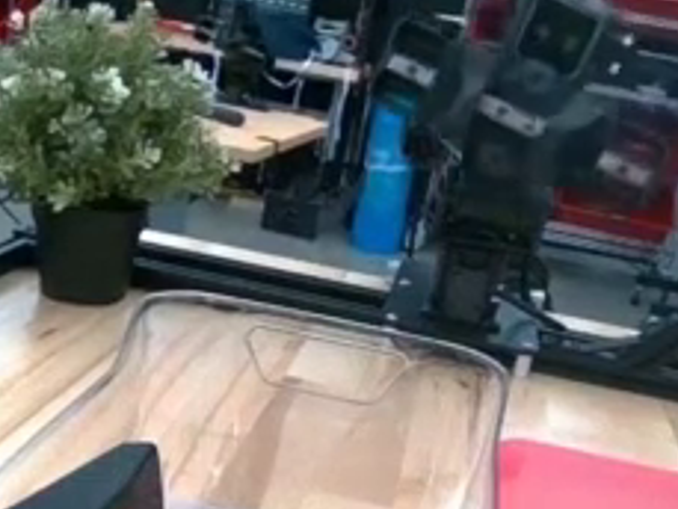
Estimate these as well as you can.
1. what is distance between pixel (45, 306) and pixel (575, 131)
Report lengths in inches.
I'd say 15.9 inches.
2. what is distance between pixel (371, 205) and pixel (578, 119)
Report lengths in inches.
I'd say 126.7 inches.
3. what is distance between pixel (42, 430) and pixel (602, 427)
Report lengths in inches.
I'd say 15.1 inches.
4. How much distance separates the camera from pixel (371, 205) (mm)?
Maybe 3777 millimetres.
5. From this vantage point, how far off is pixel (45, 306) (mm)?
719 millimetres from the camera.
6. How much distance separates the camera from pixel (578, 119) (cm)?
Somewhere near 56.1 centimetres.
